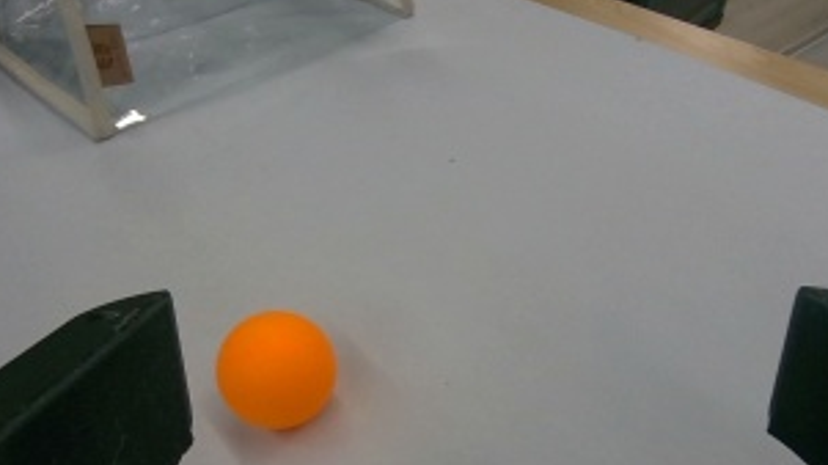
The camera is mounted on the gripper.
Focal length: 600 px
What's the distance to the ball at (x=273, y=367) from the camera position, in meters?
about 0.193 meters

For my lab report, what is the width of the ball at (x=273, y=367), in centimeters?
about 4.0 centimeters

